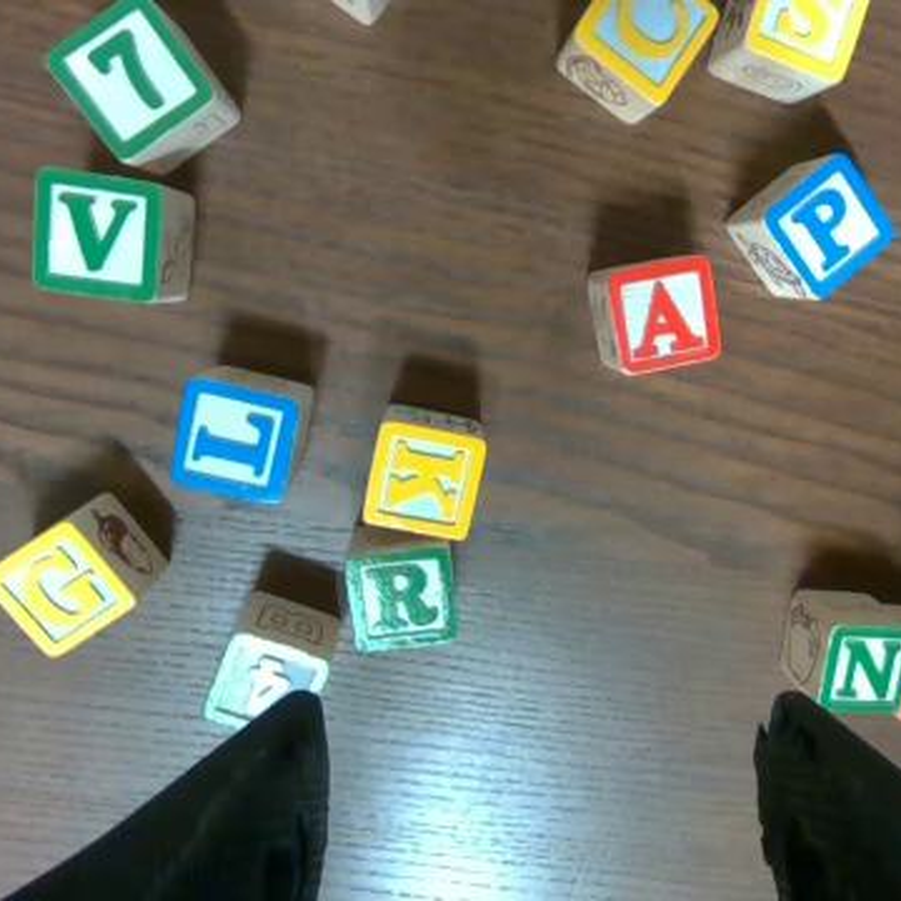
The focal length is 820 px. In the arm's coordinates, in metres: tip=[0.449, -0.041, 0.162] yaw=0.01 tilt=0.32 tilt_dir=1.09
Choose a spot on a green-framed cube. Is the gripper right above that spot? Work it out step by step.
Green-framed cube: at (116, 223)
Spot straight below the gripper: (458, 484)
Gap right in the picture ≈ -0.085 m
Gap up in the picture ≈ 0.070 m
Picture right, in the arm's axes = (cos(yaw), sin(yaw)) = (cos(0.01), sin(0.01)) = (1.000, 0.010)
Picture up, in the arm's axes = (-sin(yaw), cos(yaw)) = (-0.010, 1.000)
Move = gap right × picture right + gap up × picture up = -0.085 × (1.000, 0.010) + 0.070 × (-0.010, 1.000) = (-0.086, 0.069) m
Target = tip + move = (0.449, -0.041) + (-0.086, 0.069) = (0.363, 0.028) m
Distance to move = √((-0.086)² + 0.069²) = 0.110 m
Lined up (within 0.02 m)? 0.110 ≥ 0.02, so no
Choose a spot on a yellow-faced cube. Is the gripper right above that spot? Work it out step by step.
Yellow-faced cube: at (426, 466)
Spot straight below the gripper: (458, 484)
Gap right in the picture ≈ -0.009 m
Gap up in the picture ≈ 0.005 m
Picture right, in the arm's axes = (cos(yaw), sin(yaw)) = (cos(0.01), sin(0.01)) = (1.000, 0.010)
Picture up, in the arm's axes = (-sin(yaw), cos(yaw)) = (-0.010, 1.000)
Move = gap right × picture right + gap up × picture up = -0.009 × (1.000, 0.010) + 0.005 × (-0.010, 1.000) = (-0.009, 0.005) m
Target = tip + move = (0.449, -0.041) + (-0.009, 0.005) = (0.440, -0.036) m
Distance to move = √((-0.009)² + 0.005²) = 0.010 m
Lined up (within 0.02 m)? 0.010 < 0.02, so yes
